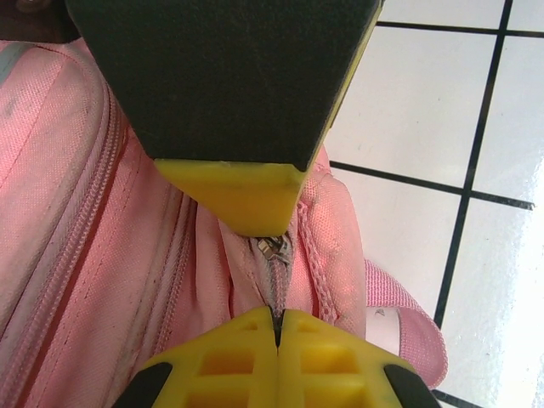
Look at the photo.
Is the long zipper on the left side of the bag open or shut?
Shut
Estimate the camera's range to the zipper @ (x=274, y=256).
about 9.8 centimetres
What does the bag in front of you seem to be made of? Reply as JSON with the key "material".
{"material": "fabric"}
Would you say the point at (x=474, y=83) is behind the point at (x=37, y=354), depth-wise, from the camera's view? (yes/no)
yes
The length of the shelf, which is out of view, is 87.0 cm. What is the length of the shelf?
The shelf is 87.0 cm long.
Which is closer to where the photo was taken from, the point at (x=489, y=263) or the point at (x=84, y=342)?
the point at (x=84, y=342)
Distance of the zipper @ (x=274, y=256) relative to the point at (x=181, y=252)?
about 3.9 centimetres
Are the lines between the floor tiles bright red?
No, the lines between the floor tiles are black.
